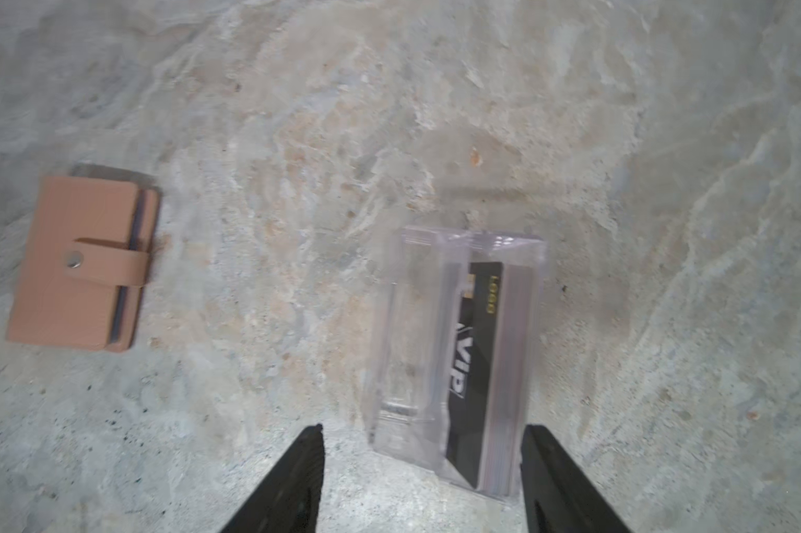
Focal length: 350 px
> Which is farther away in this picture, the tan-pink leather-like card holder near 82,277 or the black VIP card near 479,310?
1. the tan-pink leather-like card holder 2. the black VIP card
1. the tan-pink leather-like card holder
